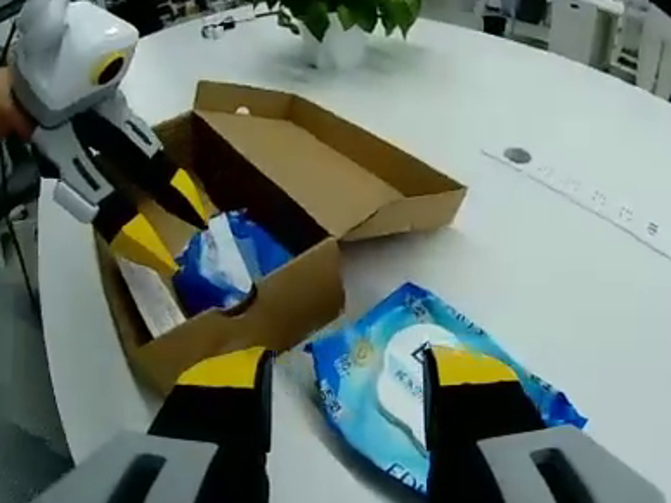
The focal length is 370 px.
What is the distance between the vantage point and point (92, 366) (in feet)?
0.888

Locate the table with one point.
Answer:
(656, 354)

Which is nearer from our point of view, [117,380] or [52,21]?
[52,21]

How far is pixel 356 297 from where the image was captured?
314 millimetres

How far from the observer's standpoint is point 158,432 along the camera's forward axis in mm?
66

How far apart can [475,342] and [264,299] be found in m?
0.144

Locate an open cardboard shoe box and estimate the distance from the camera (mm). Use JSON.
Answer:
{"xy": [309, 172], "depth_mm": 334}

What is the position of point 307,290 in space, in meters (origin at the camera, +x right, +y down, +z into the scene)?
(-0.019, 0.027, 0.252)

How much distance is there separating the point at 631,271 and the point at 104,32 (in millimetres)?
485

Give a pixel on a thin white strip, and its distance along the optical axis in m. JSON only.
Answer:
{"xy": [578, 198], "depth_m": 0.369}

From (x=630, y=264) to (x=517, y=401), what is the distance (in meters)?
0.344

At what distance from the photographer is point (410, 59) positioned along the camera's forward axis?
2.328 ft

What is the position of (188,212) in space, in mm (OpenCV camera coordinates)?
(-113, -27, 263)

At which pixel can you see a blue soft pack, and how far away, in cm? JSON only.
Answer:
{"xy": [222, 264], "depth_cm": 26.7}

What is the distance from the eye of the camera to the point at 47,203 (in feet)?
1.468

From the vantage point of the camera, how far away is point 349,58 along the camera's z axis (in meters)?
0.679

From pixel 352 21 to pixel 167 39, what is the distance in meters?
1.008

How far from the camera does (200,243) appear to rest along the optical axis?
28.0cm

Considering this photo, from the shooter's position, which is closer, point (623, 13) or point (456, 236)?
point (456, 236)

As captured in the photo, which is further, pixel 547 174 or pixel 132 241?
pixel 547 174

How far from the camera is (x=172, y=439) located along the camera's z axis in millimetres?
64
